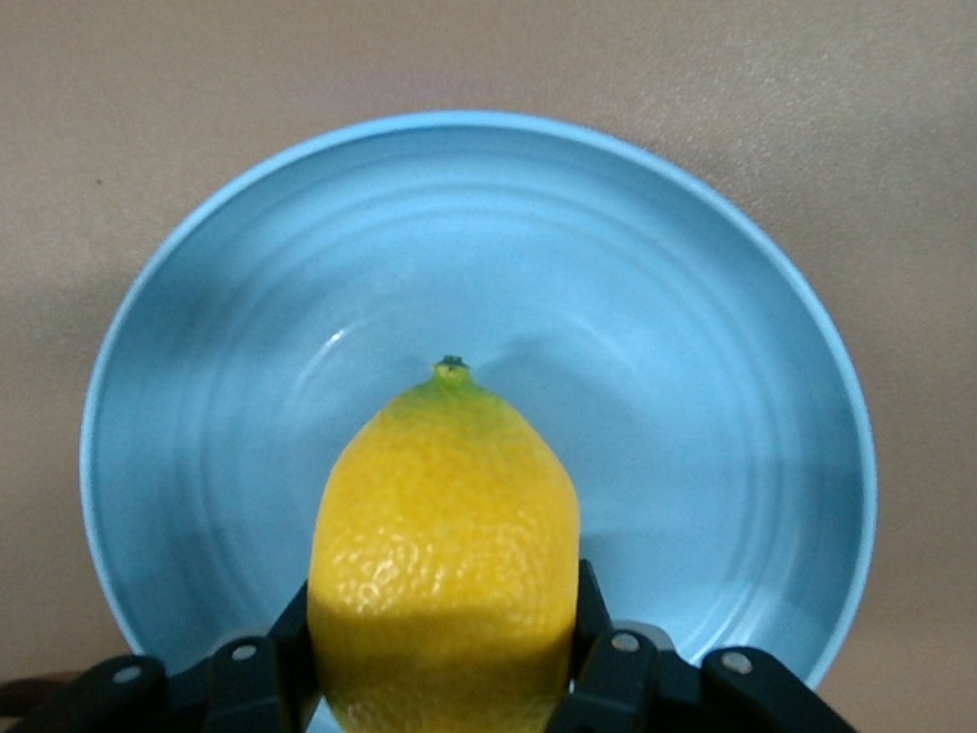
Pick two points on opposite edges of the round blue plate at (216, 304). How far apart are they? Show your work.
Real size ≈ 18.4 cm
Edge pixels: (91, 385), (864, 406)
Apparent size = sqrt((864 - 91)^2 + (406 - 385)^2) = 773 px
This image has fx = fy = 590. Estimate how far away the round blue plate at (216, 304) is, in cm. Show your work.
Depth = focal length * real size / apparent size = 590 * 18.4 / 773 = 14.0 cm
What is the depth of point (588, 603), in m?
0.131
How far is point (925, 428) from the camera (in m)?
0.161
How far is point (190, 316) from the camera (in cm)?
14.9
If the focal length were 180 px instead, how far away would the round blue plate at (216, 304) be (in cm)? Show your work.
Depth = focal length * real size / apparent size = 180 * 18.4 / 773 = 4.3 cm
